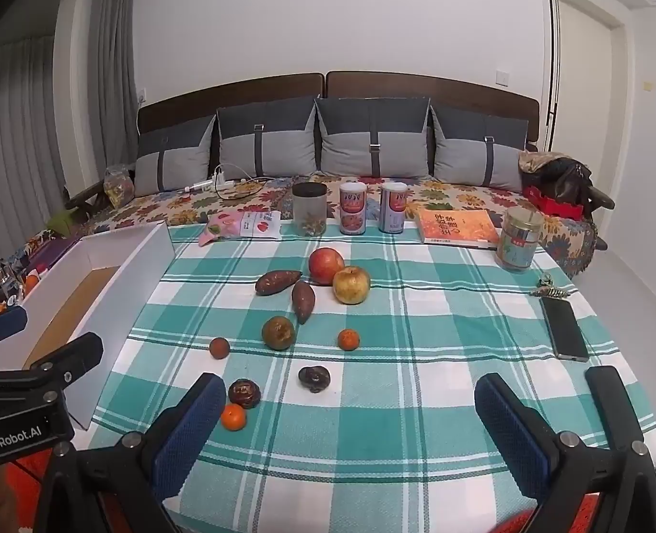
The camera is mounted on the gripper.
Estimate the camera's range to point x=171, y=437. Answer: Approximately 2.6 inches.
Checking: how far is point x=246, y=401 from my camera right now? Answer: Approximately 12.9 inches.
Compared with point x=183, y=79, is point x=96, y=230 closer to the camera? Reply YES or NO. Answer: YES.
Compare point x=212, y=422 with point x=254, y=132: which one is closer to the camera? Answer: Point x=212, y=422.
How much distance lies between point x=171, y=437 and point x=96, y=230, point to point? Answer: Approximately 64.4 inches.
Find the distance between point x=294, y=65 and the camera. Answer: Approximately 55.8 inches.
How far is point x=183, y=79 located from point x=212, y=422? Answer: Approximately 82.4 inches.
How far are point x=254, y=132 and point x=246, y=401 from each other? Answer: Approximately 55.3 inches.
